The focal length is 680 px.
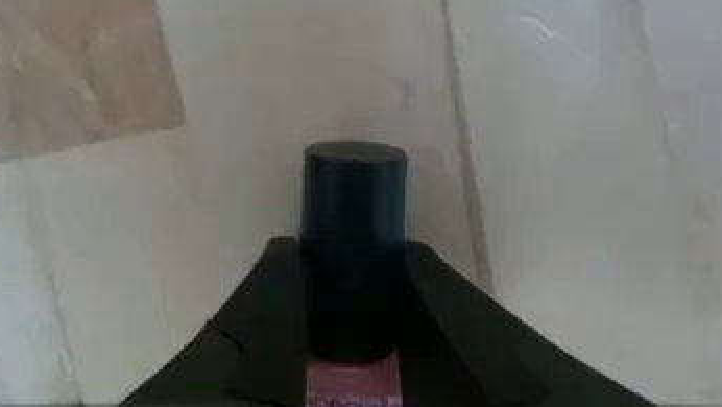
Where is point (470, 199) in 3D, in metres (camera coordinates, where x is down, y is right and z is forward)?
(-0.001, 0.016, 0.106)

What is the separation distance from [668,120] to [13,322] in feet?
0.36

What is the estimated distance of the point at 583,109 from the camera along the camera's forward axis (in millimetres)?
101

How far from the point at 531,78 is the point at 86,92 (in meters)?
0.07

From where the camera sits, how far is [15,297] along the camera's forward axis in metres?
0.11

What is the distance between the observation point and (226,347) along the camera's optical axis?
70 mm

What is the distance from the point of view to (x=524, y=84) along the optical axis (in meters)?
0.10

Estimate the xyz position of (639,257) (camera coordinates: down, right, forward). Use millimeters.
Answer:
(8, 42, 108)

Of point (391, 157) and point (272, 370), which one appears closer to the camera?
point (272, 370)

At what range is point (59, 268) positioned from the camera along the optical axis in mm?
109

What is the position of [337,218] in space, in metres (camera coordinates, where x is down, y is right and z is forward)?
(0.002, -0.003, 0.092)

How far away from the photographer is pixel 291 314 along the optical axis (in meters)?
0.08

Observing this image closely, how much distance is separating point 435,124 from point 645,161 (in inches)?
1.22

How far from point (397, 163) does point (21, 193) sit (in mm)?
62

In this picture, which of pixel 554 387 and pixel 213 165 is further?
pixel 213 165

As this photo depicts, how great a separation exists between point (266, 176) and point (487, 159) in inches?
1.32

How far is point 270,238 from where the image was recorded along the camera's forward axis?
0.352 feet

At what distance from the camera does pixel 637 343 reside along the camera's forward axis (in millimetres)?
112

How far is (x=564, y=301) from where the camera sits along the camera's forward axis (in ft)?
0.36

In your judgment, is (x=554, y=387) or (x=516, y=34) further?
(x=516, y=34)
